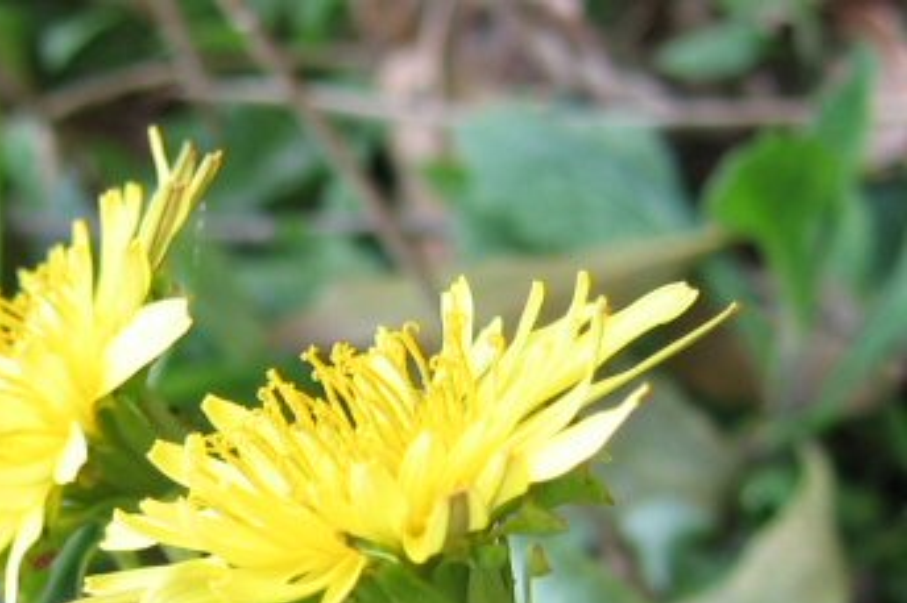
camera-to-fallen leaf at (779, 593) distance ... 226mm
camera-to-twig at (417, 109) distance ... 274mm
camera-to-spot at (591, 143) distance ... 262mm
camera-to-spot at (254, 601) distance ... 153mm
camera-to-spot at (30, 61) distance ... 294mm
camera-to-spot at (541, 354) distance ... 157mm
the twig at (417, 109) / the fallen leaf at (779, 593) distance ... 68mm
